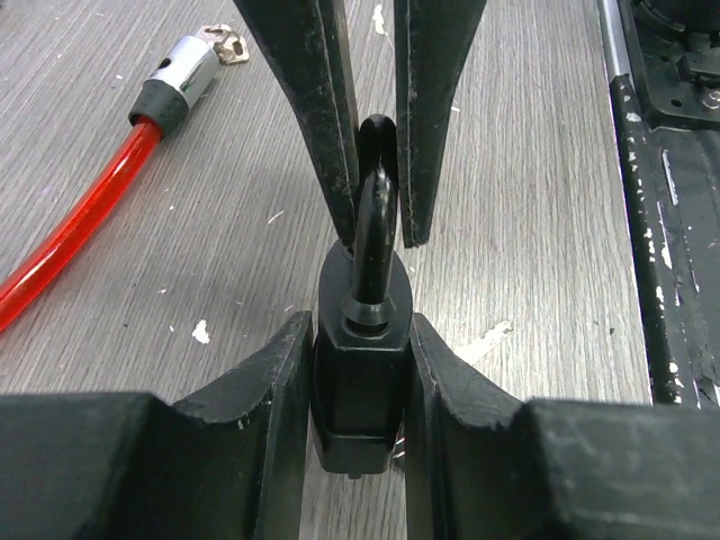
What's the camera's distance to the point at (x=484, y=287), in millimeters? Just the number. 202
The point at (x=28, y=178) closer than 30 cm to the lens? yep
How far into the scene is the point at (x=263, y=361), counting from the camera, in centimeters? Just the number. 9.8
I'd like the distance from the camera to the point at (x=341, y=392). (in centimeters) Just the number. 11.0
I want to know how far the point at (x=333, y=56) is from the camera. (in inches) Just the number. 2.8
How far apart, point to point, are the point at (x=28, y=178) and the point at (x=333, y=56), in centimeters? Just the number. 21.7
